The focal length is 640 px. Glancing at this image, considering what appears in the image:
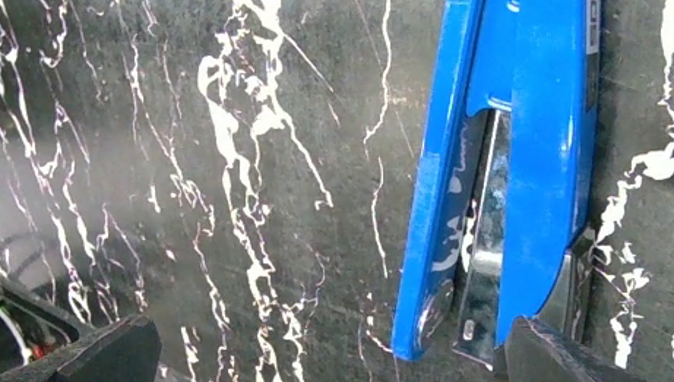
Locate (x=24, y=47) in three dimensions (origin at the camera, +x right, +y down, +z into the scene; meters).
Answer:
(-0.190, -0.086, 0.400)

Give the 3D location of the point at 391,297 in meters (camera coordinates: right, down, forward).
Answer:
(0.024, 0.047, 0.275)

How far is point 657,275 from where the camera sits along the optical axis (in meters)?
0.20

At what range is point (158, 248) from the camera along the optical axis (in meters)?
0.38

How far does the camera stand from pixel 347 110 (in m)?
0.26

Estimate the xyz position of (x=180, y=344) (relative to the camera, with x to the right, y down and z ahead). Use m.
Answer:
(-0.102, 0.100, 0.408)

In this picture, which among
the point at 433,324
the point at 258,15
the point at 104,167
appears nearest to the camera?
the point at 433,324

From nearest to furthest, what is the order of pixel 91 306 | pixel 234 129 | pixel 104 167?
pixel 234 129 → pixel 104 167 → pixel 91 306

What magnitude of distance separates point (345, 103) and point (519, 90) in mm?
91

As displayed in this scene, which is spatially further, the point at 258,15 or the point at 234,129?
the point at 234,129

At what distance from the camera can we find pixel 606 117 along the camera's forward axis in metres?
0.19

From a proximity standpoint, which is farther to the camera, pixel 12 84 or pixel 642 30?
pixel 12 84

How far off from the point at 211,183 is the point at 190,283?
7.7cm

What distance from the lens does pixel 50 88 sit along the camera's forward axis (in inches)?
15.69

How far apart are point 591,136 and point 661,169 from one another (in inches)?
0.92

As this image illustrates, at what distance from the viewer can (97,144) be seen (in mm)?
387

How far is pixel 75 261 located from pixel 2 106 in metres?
0.12

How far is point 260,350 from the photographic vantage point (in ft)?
1.16

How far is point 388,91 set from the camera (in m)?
0.24

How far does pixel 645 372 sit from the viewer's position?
0.21m

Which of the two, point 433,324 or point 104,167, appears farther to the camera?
point 104,167

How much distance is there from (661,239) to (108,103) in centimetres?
29.1

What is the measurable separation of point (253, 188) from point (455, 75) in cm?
14.8
